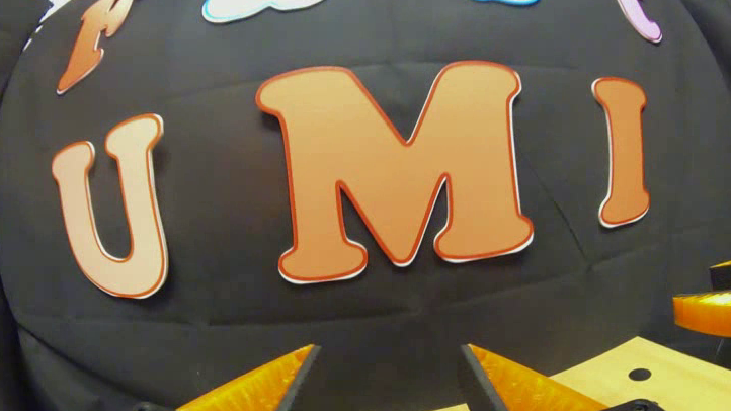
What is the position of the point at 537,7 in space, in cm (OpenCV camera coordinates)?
(33.1, -46.0, 46.6)

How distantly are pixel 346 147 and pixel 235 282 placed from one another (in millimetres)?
293

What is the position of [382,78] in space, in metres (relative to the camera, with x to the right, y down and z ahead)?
(0.022, -0.218, 0.454)

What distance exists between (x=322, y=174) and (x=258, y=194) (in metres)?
0.103

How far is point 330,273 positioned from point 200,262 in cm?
21.4

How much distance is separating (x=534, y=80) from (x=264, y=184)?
0.486 metres

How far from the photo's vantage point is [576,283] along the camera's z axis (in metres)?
0.505

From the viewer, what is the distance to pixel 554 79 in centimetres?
47.1

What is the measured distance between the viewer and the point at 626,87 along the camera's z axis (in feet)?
1.575

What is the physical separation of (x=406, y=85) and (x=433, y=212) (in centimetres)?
22.0

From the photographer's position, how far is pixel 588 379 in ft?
1.715

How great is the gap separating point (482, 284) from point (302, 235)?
29.9cm

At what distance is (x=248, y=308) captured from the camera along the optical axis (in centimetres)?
47.5

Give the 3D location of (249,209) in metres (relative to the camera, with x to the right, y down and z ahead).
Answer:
(-0.174, 0.005, 0.463)

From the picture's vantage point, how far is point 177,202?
1.499 feet

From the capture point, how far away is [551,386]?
3.27 inches

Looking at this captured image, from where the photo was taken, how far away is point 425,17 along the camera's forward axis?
1.516 ft

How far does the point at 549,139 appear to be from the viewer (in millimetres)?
474
